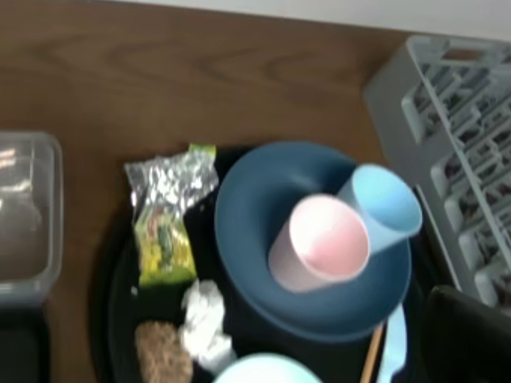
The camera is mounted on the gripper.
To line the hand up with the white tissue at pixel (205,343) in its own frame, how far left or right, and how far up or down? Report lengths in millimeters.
Right: 13 mm, then down: 255 mm

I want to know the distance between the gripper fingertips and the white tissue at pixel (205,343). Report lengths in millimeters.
Approximately 336 mm

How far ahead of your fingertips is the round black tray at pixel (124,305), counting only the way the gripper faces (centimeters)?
Approximately 26.0 cm

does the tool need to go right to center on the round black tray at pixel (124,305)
No

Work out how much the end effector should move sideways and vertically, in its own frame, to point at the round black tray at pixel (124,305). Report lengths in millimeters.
Left: 59 mm, then down: 255 mm

